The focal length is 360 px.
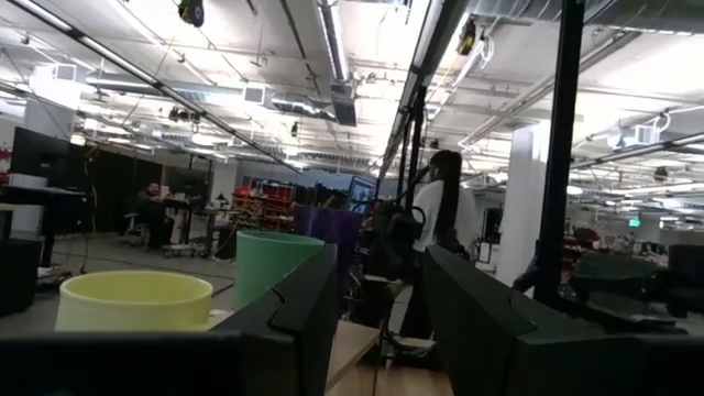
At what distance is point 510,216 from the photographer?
13.800 feet

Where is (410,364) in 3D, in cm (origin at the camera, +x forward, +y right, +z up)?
(75.6, 12.0, -34.8)

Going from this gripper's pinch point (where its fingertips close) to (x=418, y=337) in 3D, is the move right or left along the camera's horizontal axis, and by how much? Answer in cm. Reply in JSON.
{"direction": "right", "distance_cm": 13.2}

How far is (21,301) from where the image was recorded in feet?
9.643

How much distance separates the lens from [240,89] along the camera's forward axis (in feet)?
16.770

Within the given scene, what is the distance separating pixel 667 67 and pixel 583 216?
229.3cm

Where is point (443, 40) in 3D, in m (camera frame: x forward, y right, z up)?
(2.361, 0.594, 1.071)

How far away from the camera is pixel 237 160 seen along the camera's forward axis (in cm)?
566.1

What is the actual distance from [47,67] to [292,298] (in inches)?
251.66

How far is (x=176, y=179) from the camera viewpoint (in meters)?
5.439

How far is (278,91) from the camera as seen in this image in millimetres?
5122

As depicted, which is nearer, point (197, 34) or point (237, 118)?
point (197, 34)

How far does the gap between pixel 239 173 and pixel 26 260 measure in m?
2.959

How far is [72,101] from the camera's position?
482.1 cm

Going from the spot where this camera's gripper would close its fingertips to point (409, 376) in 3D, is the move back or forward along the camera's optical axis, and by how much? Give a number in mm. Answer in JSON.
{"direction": "forward", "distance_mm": 597}

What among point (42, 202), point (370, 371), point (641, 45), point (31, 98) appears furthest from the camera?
point (31, 98)

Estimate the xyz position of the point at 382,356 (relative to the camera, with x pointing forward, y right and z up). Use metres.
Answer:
(0.748, 0.058, -0.328)

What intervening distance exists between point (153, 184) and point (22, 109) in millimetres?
1743

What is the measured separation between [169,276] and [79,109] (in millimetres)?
6062

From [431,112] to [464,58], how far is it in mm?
1266

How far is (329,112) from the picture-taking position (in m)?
5.185

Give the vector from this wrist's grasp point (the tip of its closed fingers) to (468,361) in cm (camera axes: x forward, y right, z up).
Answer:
(-3.4, 1.4, -1.5)

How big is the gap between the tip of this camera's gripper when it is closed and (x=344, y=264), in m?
0.351

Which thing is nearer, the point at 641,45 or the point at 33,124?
the point at 641,45

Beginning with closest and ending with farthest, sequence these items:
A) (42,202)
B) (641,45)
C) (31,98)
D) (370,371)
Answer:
1. (370,371)
2. (641,45)
3. (42,202)
4. (31,98)

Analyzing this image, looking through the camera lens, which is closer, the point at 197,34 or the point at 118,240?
the point at 197,34

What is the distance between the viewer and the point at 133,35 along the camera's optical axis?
4.048 metres
